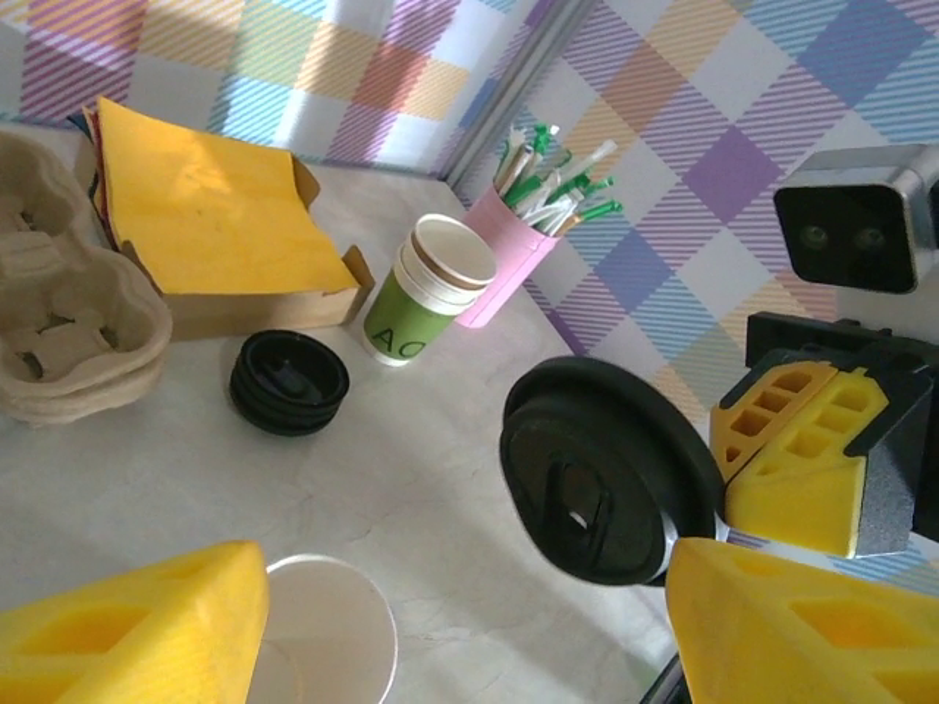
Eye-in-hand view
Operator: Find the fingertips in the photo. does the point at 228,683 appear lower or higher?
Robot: The point at 228,683 is lower in the photo.
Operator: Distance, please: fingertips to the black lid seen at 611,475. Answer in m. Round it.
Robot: 0.10 m, roughly.
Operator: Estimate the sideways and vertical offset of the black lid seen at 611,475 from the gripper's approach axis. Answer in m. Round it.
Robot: Shift 0.05 m right and 0.04 m down.
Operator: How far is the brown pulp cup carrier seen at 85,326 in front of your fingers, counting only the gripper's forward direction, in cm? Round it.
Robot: Close to 29 cm.
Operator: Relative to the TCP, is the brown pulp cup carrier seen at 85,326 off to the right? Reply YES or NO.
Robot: NO
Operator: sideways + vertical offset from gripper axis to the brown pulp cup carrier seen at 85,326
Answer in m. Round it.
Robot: It's 0.26 m left and 0.08 m down.
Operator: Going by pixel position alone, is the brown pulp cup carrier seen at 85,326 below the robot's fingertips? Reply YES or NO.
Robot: NO.
